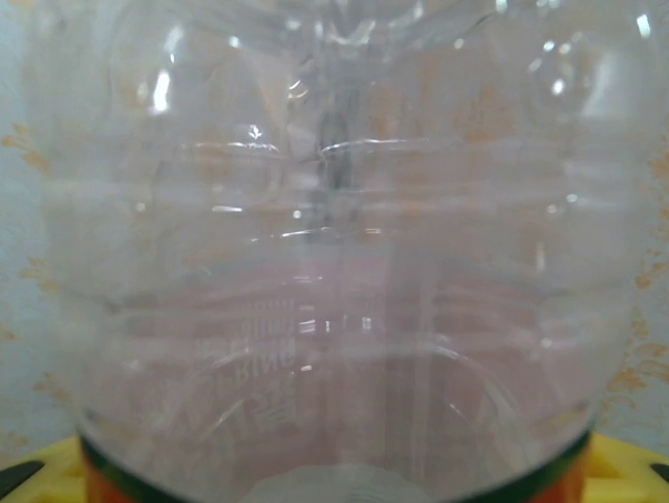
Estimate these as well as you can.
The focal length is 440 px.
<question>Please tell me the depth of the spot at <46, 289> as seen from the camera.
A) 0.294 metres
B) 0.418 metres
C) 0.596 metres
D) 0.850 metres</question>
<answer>B</answer>
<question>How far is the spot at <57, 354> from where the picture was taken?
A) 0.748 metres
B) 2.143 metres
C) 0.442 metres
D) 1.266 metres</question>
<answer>C</answer>
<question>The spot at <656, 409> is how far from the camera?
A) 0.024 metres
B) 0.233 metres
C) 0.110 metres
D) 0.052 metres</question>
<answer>B</answer>
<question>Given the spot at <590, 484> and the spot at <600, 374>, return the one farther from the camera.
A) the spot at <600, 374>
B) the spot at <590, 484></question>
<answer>A</answer>
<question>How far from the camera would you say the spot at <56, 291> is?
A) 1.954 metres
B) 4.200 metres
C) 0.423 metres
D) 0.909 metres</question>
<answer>C</answer>
